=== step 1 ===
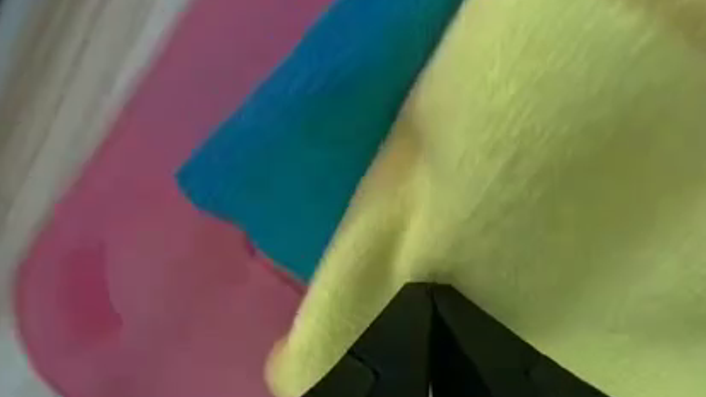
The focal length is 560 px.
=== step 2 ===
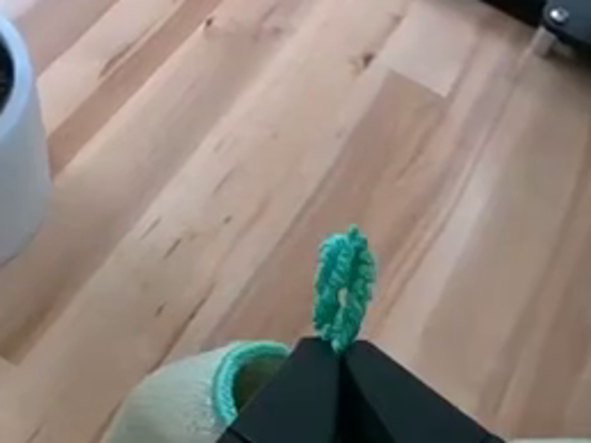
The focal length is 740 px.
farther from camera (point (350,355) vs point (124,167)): Point (124,167).
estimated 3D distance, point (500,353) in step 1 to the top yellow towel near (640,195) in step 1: 6.3cm.
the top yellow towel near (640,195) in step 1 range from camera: 11.4cm.
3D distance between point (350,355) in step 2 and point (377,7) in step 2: 38.2cm.
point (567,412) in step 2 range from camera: 32.8cm.
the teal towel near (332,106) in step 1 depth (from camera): 13.8cm.
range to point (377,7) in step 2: 44.7cm.
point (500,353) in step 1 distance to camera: 7.2cm.
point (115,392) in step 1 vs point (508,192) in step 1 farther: Point (115,392) in step 1.
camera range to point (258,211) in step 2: 35.5cm.
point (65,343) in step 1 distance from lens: 17.9cm.
